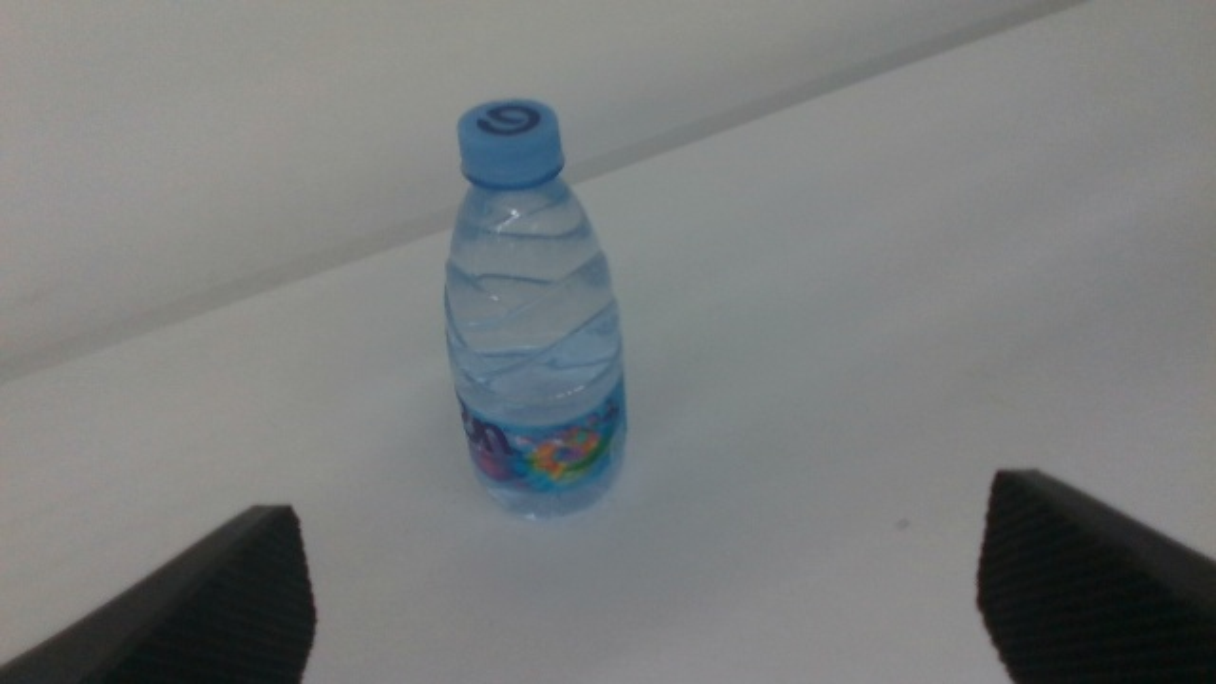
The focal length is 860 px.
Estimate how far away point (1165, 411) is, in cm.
38.8
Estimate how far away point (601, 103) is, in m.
0.602
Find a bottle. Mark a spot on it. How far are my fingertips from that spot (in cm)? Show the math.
Where the fingertips would meet: at (637, 565), depth ≈ 11.9 cm
Bottle: at (534, 322), depth ≈ 29.3 cm
Forward = object depth − fingertip depth = 29.3 − 11.9 = 17.4 cm
Right of the fingertips ≈ -2.9 cm
Down from the fingertips ≈ -3.8 cm
Total distance = √(forward² + right² + down²) = √(17.4² + (-2.9)² + (-3.8)²) = 18.0 cm
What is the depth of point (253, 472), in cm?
39.6
